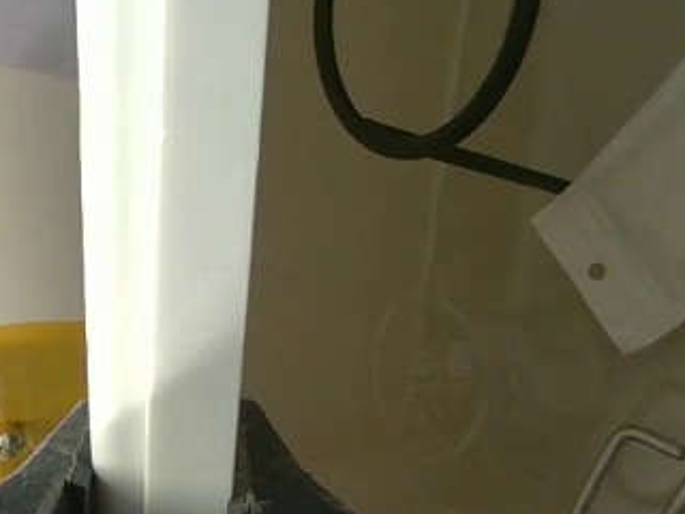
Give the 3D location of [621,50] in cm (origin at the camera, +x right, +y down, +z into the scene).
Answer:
(9.6, -7.2, 34.4)

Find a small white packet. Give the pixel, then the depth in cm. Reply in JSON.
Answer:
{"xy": [679, 183], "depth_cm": 31.3}

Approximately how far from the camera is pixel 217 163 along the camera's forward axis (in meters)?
0.09

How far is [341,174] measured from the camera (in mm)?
321

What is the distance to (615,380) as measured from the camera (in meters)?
0.35

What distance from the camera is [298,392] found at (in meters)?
0.33

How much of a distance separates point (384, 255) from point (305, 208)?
0.04m

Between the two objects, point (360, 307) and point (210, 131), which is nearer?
point (210, 131)

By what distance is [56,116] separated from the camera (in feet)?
1.68

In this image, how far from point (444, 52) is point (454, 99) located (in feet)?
0.06

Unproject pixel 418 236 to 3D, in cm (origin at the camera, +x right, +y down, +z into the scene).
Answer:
(2.6, -0.7, 34.8)

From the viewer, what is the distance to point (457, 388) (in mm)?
368

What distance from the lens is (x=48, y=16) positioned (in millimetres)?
611

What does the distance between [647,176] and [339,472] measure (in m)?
0.15

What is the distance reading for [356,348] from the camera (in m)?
0.34

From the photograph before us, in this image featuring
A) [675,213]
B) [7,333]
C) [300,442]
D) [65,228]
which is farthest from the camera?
[65,228]

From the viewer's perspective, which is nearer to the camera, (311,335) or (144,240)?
(144,240)
